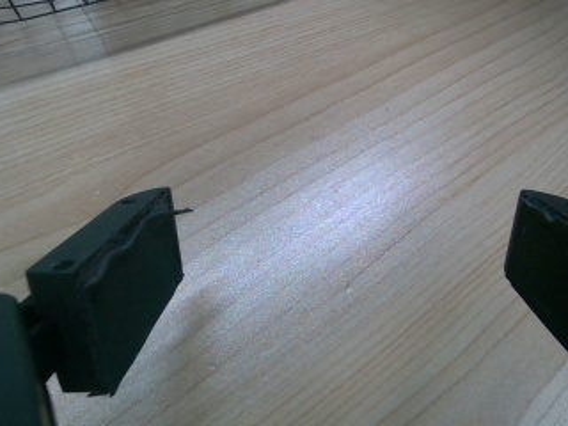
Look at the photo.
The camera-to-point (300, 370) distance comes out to 117 millimeters.
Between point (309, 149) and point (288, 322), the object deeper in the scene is point (309, 149).
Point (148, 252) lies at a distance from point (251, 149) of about 78 millimeters.
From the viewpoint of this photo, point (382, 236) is 140 millimeters away.
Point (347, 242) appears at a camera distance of 138 millimeters.
